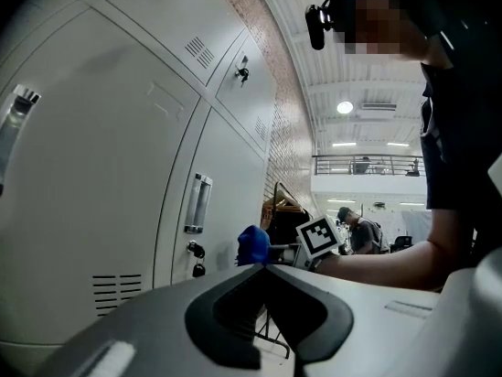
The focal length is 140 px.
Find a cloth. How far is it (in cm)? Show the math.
Position in the image: (253, 245)
Opposite edges: (239, 245), (270, 245)
Size in pixels = 270 − 239 = 31 px
Physical size ≈ 6.6 cm
Depth = focal length × physical size ÷ size in pixels = 140 × 6.6 ÷ 31 = 29.8 cm
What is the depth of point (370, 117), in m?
3.51
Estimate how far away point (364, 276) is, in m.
0.19
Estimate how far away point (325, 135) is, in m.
4.58
